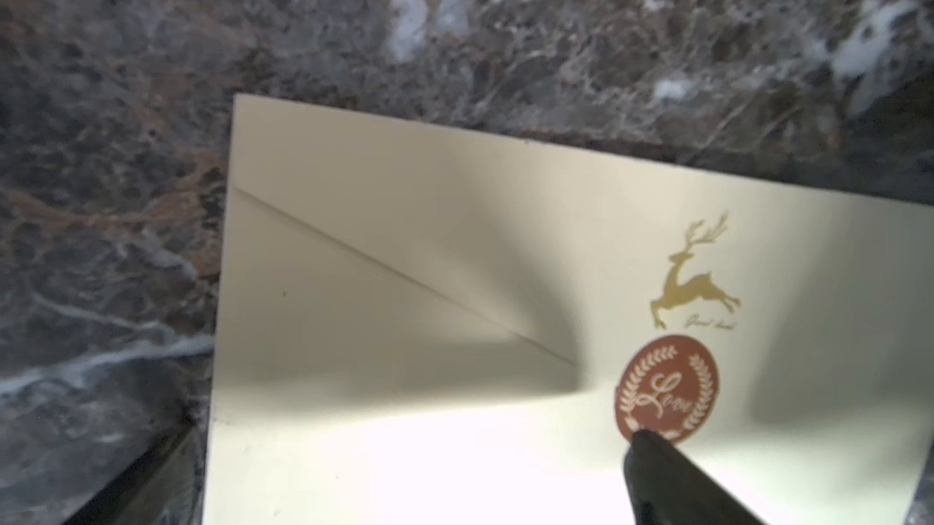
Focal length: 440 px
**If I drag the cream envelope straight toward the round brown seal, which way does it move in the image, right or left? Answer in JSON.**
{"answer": "right"}

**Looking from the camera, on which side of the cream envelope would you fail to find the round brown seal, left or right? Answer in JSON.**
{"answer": "left"}

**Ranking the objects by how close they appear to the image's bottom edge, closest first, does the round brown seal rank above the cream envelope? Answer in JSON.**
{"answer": "yes"}

